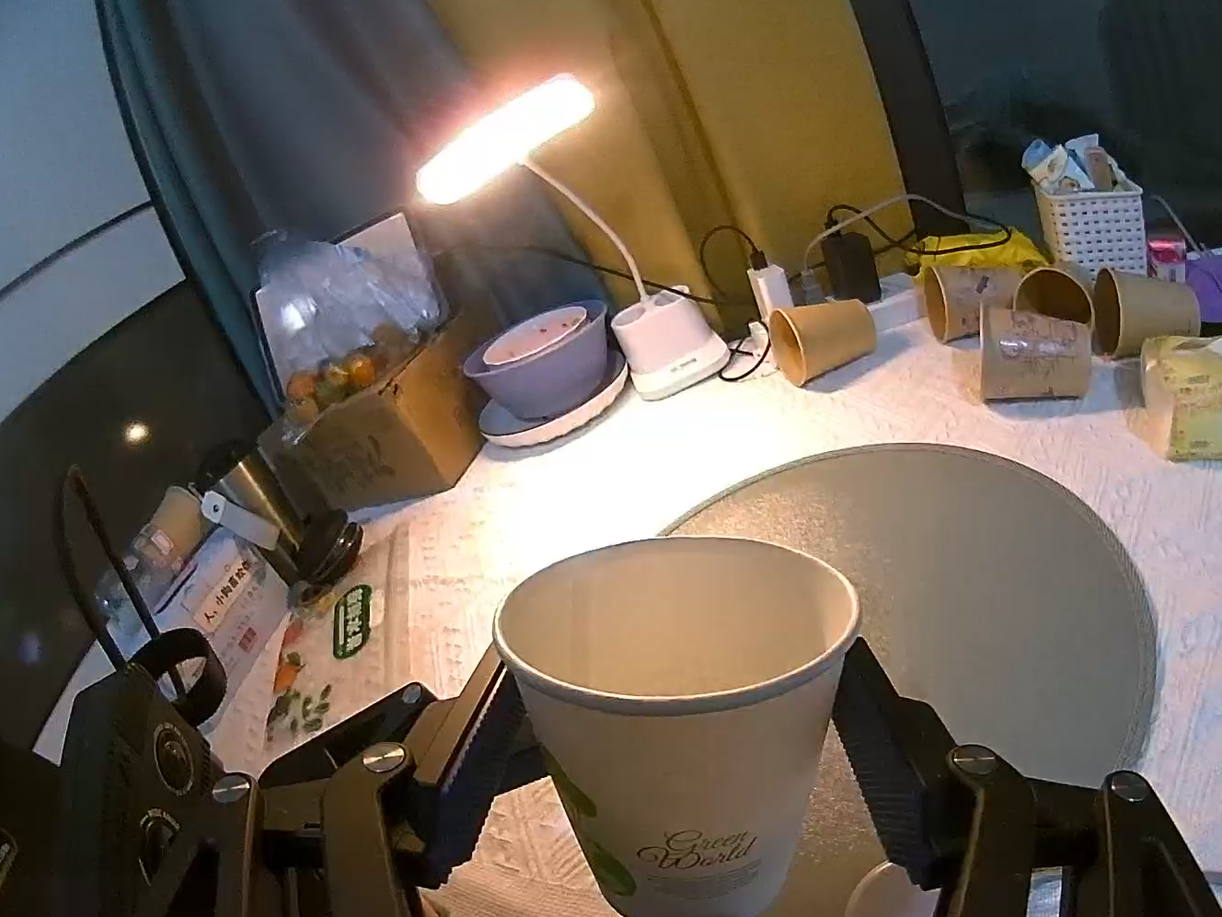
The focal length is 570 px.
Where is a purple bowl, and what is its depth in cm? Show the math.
Pixel: (538, 386)
Endpoints: (485, 392), (606, 342)
Size in the image = √((606 - 485)² + (392 - 342)²) = 131 px
Actual size ≈ 13.7 cm
Depth = focal length · actual size / size in the image = 570 · 13.7 / 131 = 59.6 cm
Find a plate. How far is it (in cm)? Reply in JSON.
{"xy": [502, 428], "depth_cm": 58.8}
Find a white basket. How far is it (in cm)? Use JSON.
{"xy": [1096, 228], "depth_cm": 36.4}
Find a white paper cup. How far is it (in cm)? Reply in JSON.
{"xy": [676, 668], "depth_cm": 14.4}
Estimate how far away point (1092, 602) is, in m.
0.227
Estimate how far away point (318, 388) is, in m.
0.509
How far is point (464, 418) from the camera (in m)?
0.594
